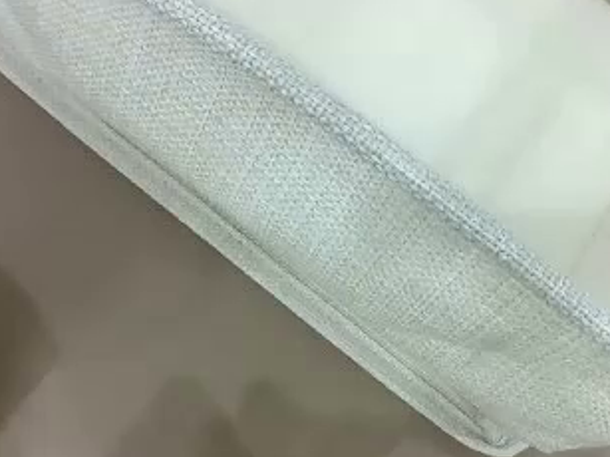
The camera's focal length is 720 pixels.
[request] Distance from camera to the surface at 187,420: does it exceed 20 inches? Answer in JSON.
[reply] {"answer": false}
[request] Find the distance between the surface at 537,285 and the surface at 40,275. Answer in inches. Answer in JSON.
[reply] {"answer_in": 6.8}
[request] distance camera the surface at 70,72
Answer in inches. Answer in JSON.
[reply] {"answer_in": 7.9}
[request] Tell me how far into the scene the surface at 350,253 sits, measured from the camera. Answer in inches. Answer in JSON.
[reply] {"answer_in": 7.0}
[request] the surface at 537,285 vs the surface at 301,420, which is further away
Answer in JSON.
[reply] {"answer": "surface at 301,420"}
